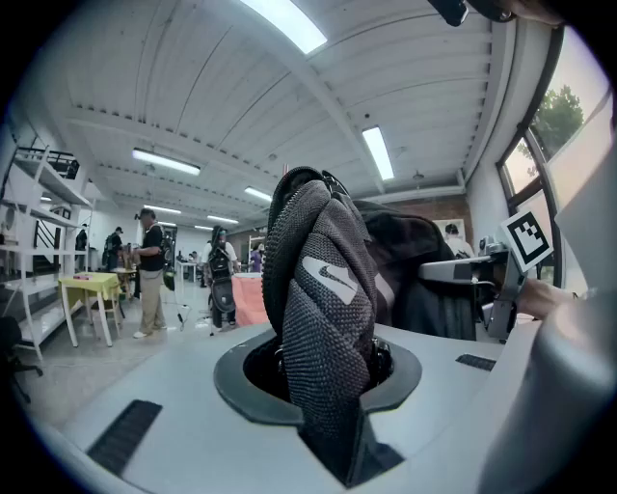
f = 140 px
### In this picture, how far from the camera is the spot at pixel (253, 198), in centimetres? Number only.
414.4

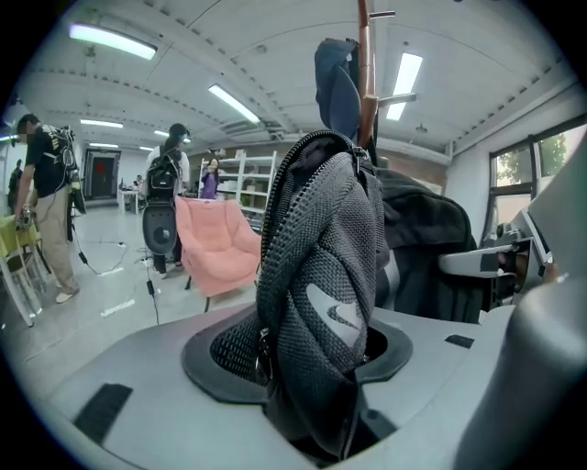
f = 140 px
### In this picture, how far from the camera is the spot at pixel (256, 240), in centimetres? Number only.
118.1

